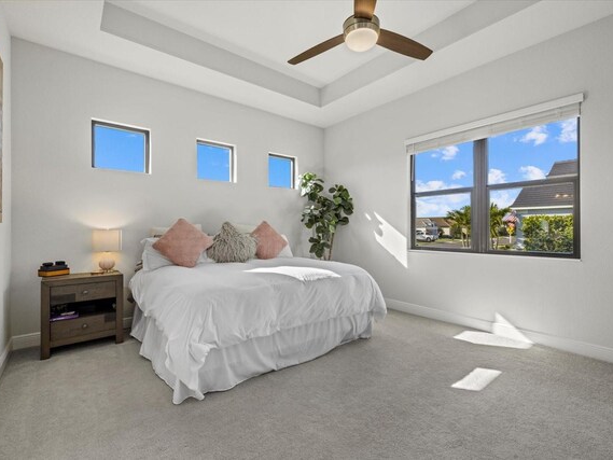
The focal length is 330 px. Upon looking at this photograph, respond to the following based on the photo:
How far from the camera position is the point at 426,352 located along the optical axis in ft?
9.61

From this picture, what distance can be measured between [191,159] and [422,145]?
295 centimetres

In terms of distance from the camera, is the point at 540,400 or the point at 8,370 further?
the point at 8,370

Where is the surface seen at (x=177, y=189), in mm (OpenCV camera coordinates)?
(-1590, -506, 4107)

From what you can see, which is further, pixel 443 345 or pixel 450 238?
pixel 450 238

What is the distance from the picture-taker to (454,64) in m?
3.51

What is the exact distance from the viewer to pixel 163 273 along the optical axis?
2.98 m

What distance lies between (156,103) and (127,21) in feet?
3.05

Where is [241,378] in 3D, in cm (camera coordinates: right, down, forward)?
(-47, 109, 242)

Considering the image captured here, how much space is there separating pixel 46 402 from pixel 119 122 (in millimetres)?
2824

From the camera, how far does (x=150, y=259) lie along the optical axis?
3354mm

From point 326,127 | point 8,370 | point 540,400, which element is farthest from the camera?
point 326,127

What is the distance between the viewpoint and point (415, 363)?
106 inches

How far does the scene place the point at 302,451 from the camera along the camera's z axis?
1.66 meters

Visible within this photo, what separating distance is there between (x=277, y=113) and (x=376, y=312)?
3.36 m

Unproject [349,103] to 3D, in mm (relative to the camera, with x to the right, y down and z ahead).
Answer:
(618, -1788, 4644)

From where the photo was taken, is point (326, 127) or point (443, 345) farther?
point (326, 127)

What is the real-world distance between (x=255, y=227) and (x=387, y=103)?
2.53 metres

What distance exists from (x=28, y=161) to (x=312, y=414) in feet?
11.3

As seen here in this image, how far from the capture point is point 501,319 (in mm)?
3408

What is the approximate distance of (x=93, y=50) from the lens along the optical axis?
3.37m

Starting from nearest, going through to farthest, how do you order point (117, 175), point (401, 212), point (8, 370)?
point (8, 370)
point (117, 175)
point (401, 212)

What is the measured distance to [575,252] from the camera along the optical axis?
2933 millimetres
